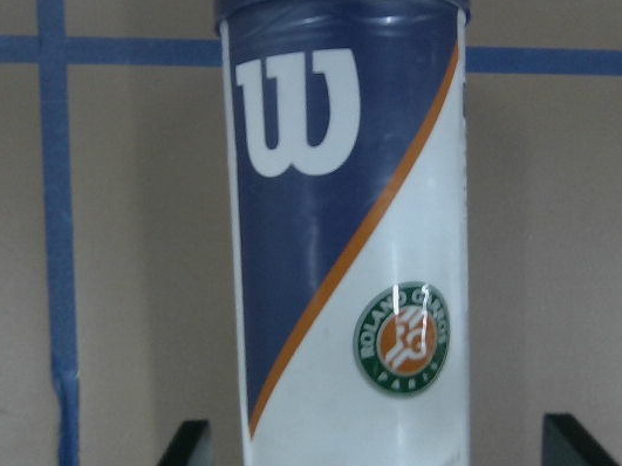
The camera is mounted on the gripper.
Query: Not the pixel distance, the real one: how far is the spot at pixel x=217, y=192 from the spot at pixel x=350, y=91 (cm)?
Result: It comes to 9.1 cm.
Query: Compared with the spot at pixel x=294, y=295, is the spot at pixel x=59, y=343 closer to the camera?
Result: No
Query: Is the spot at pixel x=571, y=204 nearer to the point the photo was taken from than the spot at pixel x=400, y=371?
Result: No
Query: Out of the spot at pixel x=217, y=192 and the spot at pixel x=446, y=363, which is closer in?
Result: That's the spot at pixel x=446, y=363.
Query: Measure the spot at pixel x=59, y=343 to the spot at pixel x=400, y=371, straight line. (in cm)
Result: I'd say 14.0 cm.
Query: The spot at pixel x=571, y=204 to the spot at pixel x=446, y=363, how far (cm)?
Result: It's about 10.6 cm.
